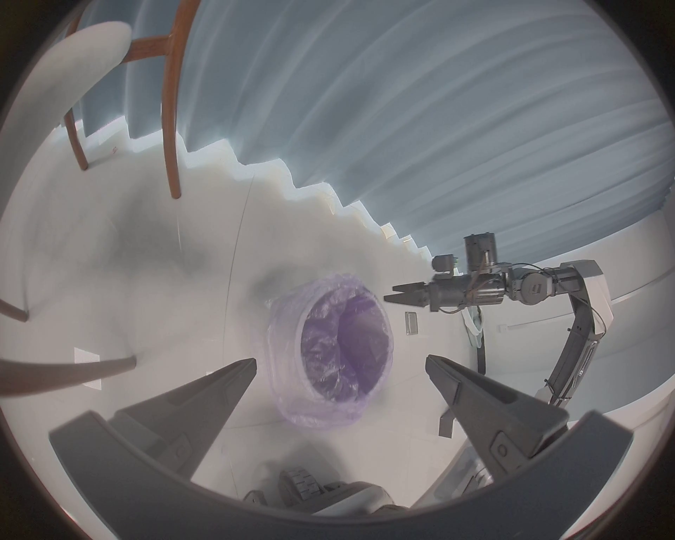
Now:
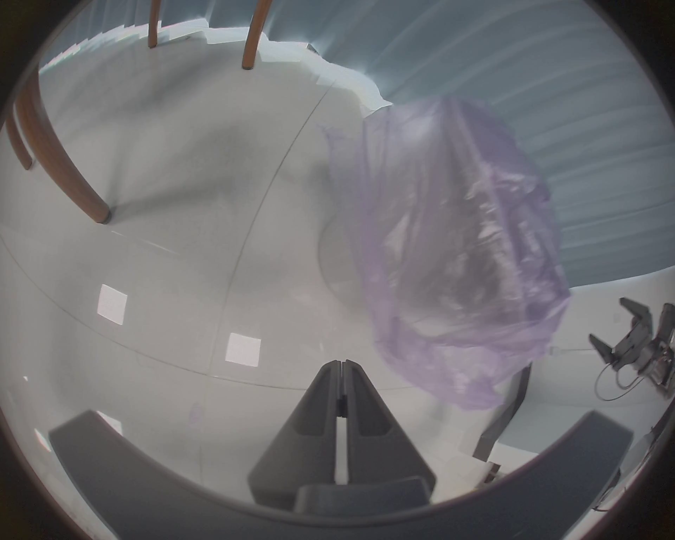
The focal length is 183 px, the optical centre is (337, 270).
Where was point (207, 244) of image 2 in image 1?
[203, 366]
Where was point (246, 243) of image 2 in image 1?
[224, 358]
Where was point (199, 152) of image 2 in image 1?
[172, 305]
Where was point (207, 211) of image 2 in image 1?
[195, 347]
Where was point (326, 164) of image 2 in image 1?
[257, 282]
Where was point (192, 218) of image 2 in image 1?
[188, 354]
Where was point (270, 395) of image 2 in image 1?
[261, 431]
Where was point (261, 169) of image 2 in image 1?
[216, 307]
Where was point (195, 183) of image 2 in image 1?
[180, 330]
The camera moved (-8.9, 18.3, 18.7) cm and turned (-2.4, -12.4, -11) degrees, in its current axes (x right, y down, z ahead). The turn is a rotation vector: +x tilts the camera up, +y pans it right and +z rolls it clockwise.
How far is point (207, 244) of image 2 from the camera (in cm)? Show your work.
Match in image 1: (203, 366)
Lens distortion: too large to triangulate
Depth ≈ 21.0 cm
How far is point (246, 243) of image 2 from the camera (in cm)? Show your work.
Match in image 1: (224, 358)
Lens distortion: too large to triangulate
Depth ≈ 23.6 cm
